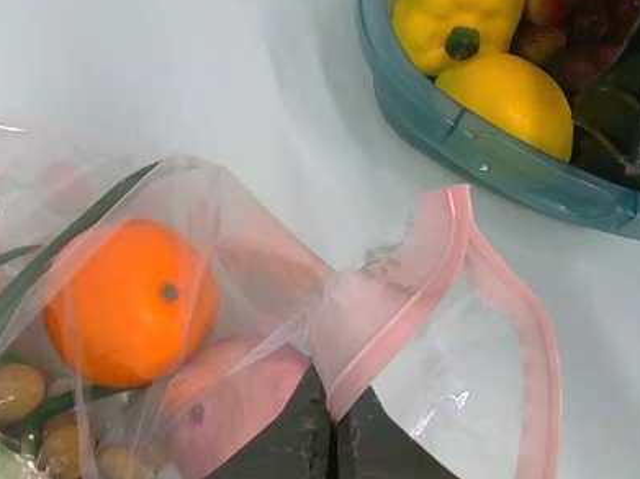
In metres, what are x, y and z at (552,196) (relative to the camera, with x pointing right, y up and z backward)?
(0.113, 0.021, -0.315)

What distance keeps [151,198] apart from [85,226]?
0.122ft

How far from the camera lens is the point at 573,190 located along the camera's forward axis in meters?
0.310

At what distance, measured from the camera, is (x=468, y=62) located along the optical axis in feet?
1.197

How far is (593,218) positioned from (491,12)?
0.410 feet

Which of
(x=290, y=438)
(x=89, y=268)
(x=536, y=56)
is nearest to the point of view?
(x=290, y=438)

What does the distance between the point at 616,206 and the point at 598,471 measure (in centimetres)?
14.3

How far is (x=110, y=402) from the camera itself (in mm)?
284

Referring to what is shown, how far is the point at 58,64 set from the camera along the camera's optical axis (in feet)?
1.172

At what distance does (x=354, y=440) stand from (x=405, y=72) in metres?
0.244

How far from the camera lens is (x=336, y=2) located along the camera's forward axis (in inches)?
16.02

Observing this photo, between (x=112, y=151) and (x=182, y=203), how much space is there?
45 millimetres

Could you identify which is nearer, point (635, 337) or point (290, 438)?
point (290, 438)

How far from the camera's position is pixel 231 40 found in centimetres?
38.4

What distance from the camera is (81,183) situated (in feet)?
1.118

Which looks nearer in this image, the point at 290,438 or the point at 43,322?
the point at 290,438

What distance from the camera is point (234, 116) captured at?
0.368 meters

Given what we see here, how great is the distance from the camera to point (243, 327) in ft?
1.046

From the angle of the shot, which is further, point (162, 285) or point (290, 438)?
point (162, 285)

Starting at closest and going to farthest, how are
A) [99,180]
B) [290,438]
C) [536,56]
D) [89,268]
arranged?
1. [290,438]
2. [89,268]
3. [99,180]
4. [536,56]

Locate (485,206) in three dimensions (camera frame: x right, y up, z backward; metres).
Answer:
(0.096, 0.019, -0.380)

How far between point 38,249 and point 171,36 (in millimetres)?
141

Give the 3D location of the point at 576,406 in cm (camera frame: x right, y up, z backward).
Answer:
(14.1, -9.1, -34.7)
